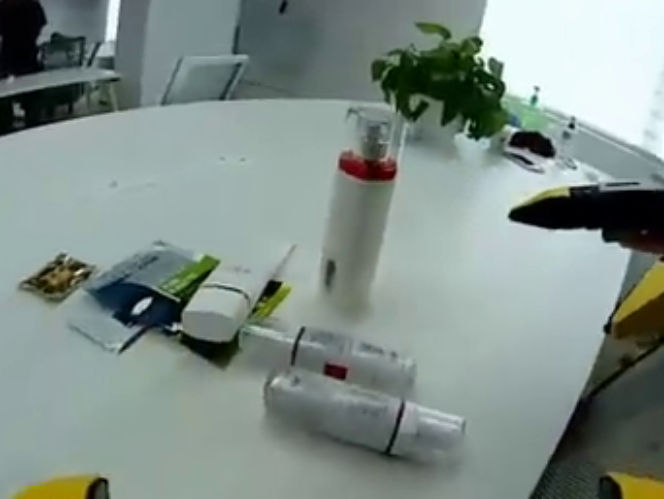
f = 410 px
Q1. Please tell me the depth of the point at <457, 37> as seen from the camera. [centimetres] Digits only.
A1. 237

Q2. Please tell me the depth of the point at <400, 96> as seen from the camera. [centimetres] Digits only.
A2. 105

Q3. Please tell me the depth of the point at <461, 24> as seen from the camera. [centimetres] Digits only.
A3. 232

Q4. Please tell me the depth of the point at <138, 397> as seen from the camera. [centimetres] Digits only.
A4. 24

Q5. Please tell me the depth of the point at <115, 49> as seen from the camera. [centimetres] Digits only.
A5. 262

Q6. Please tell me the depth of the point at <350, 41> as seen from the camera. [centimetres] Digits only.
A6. 286

